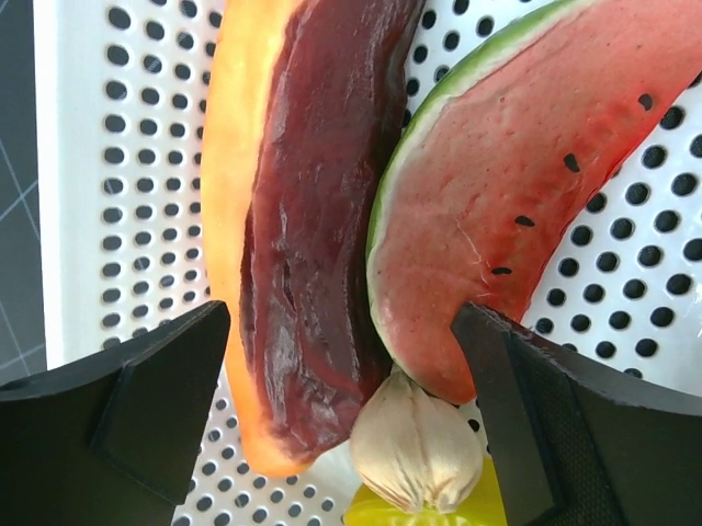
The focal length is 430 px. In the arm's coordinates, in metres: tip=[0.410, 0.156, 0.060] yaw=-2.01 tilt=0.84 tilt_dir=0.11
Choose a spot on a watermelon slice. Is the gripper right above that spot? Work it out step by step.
Watermelon slice: at (516, 186)
Spot straight below the gripper: (357, 307)
Offset right in the image ≈ 0.051 m
Offset up in the image ≈ 0.045 m
Image right, in the arm's axes = (cos(yaw), sin(yaw)) = (cos(-2.01), sin(-2.01)) = (-0.425, -0.905)
Image up, in the arm's axes = (-sin(yaw), cos(yaw)) = (0.905, -0.425)
Move = offset right × image right + offset up × image up = 0.051 × (-0.425, -0.905) + 0.045 × (0.905, -0.425) = (0.019, -0.065) m
Goal = tip + move = (0.410, 0.156) + (0.019, -0.065) = (0.429, 0.091) m
Distance to move = √(0.019² + (-0.065)²) = 0.068 m
Lined up (within 0.02 m)? 0.068 ≥ 0.02, so no
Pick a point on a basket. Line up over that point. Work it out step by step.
Basket: at (111, 164)
Spot straight below the gripper: (357, 307)
Offset right in the image ≈ -0.087 m
Offset up in the image ≈ 0.052 m
Image right, in the arm's axes = (cos(yaw), sin(yaw)) = (cos(-2.01), sin(-2.01)) = (-0.425, -0.905)
Image up, in the arm's axes = (-sin(yaw), cos(yaw)) = (0.905, -0.425)
Move = offset right × image right + offset up × image up = -0.087 × (-0.425, -0.905) + 0.052 × (0.905, -0.425) = (0.084, 0.057) m
Goal = tip + move = (0.410, 0.156) + (0.084, 0.057) = (0.494, 0.213) m
Distance to move = √(0.084² + 0.057²) = 0.102 m
Lined up before the move (within 0.02 m)? 0.102 ≥ 0.02, so no
